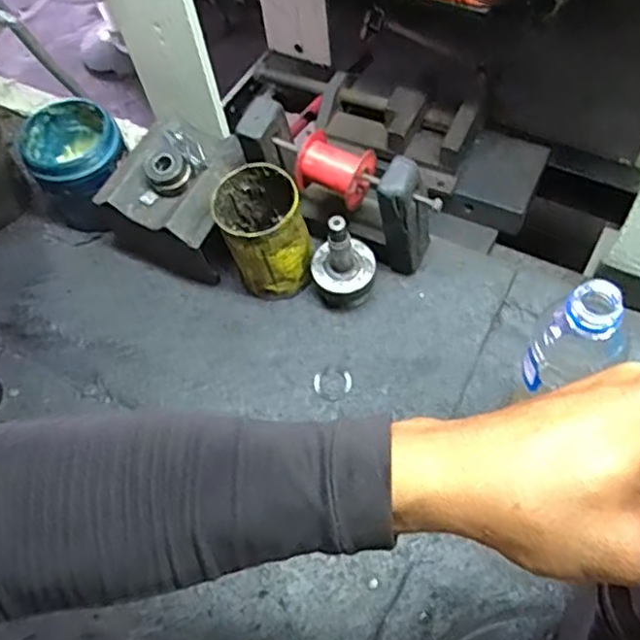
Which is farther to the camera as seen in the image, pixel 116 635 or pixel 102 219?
pixel 102 219

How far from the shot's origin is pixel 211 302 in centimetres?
64.5

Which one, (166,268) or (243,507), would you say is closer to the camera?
(243,507)

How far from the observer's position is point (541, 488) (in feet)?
0.742

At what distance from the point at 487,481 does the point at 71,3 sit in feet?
8.898

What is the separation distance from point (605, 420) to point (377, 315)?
400 millimetres

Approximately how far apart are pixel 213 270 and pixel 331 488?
0.427 meters

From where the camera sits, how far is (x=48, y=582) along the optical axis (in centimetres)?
27.0

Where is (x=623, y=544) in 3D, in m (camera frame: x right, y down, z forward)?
(0.105, 0.077, 0.219)

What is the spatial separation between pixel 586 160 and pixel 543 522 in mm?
877

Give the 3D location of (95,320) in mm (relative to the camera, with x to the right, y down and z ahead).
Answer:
(-214, 0, 642)

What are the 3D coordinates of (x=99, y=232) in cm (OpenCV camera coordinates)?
(-22.8, -9.2, 69.4)

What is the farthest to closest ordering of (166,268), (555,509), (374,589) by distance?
(166,268) > (374,589) > (555,509)

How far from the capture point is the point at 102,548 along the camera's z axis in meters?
0.264

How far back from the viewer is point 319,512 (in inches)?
10.04

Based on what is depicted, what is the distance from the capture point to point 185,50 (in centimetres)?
81.8

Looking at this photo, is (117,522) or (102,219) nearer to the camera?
(117,522)

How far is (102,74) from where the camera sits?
219.9 cm

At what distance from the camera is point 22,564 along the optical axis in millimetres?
266

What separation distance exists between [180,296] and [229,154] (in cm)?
14.9

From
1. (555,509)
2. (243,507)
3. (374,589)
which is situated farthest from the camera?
(374,589)

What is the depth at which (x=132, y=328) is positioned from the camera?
2.079 ft

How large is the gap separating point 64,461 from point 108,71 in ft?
7.136
